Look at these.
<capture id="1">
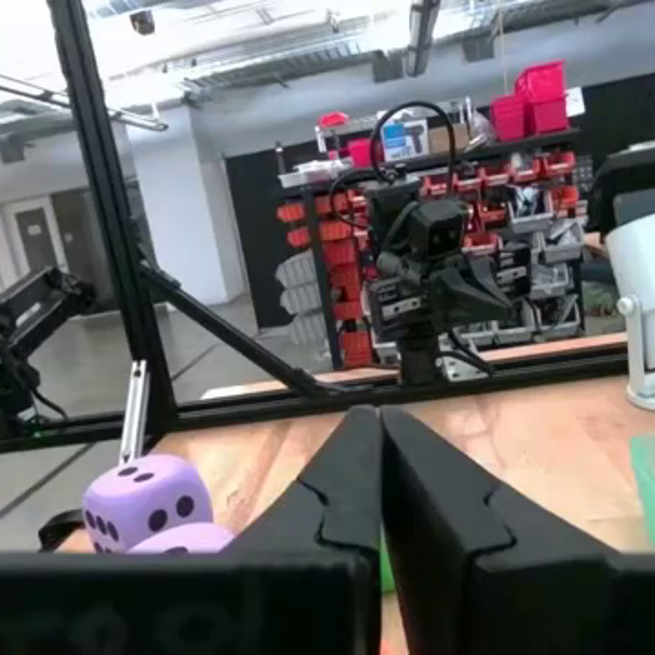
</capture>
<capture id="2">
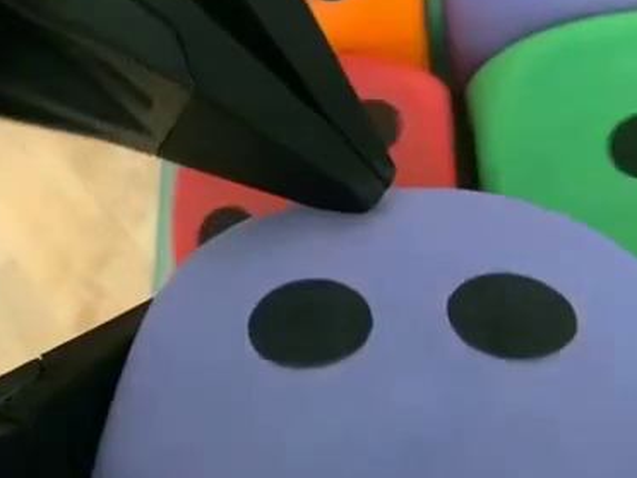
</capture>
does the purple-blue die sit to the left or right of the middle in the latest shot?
Right
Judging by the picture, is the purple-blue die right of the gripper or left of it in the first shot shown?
Left
